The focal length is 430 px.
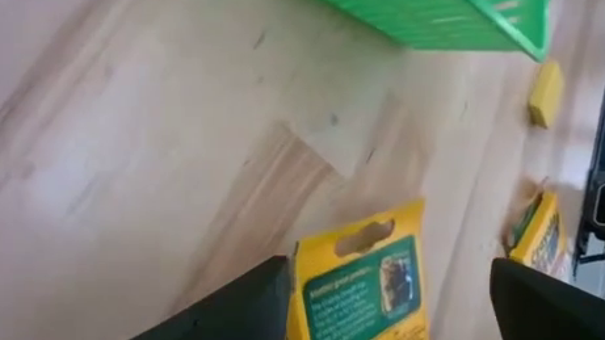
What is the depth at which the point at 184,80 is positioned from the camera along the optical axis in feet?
0.42

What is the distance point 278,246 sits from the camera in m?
0.15

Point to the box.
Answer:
(365, 332)

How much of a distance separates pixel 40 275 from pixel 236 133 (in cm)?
6.4

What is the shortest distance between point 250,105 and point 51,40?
0.178ft

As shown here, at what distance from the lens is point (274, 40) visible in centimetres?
15.0

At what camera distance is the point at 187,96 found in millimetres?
128

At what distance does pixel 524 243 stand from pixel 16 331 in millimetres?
253

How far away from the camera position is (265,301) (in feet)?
0.28

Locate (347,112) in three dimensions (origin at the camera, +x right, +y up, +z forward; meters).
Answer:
(0.018, 0.023, 0.172)

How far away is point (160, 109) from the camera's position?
4.85 inches

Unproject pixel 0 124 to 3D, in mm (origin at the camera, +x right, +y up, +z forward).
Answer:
(-65, 10, 101)

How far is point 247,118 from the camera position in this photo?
0.14 m

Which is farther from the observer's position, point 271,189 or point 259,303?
point 271,189

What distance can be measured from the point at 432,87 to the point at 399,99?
30 mm

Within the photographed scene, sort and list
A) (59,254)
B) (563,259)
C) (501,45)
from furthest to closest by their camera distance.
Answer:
(563,259) > (501,45) > (59,254)

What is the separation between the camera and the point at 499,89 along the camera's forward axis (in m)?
0.26

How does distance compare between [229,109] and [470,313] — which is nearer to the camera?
[229,109]
